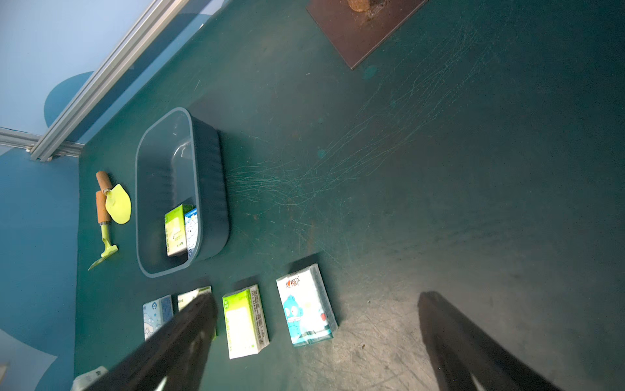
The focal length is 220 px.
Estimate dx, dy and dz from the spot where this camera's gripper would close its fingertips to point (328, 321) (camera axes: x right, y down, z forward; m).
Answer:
(0.019, 0.094, 0.157)

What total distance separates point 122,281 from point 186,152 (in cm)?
32.1

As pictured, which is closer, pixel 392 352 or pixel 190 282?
pixel 392 352

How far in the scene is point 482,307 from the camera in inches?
8.13

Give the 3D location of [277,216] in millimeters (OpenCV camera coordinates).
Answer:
(-52, 42, 328)

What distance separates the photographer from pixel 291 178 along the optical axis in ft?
1.064

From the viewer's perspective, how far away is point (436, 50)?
0.839 ft

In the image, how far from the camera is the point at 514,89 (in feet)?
0.712

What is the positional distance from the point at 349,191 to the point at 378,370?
0.188 meters

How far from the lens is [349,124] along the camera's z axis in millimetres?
294

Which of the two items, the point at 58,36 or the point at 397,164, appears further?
the point at 58,36

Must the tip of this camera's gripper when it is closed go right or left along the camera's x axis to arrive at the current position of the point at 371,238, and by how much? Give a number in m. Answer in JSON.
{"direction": "right", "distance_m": 0.071}

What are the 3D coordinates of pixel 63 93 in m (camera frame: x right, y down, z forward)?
(-0.648, -0.224, 0.569)

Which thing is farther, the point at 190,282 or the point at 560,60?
the point at 190,282

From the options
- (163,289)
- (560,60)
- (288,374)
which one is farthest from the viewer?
(163,289)

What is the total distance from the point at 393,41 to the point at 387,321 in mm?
314

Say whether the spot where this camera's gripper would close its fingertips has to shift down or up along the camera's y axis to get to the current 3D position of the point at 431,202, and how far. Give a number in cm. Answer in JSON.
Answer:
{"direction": "up", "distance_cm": 3.5}

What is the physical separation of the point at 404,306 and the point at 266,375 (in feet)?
0.703

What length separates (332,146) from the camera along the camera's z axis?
30.1cm

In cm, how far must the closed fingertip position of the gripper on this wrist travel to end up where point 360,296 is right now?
18.7

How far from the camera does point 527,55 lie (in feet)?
0.708

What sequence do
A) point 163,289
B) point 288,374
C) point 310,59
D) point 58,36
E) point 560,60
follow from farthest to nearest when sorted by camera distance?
1. point 58,36
2. point 163,289
3. point 310,59
4. point 288,374
5. point 560,60

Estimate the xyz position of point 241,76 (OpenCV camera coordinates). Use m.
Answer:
(-0.130, -0.189, 0.404)

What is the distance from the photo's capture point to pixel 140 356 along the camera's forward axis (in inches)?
2.44

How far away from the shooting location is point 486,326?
20.3 cm

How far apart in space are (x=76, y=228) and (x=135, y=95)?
412 mm

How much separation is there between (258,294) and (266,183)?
0.502 feet
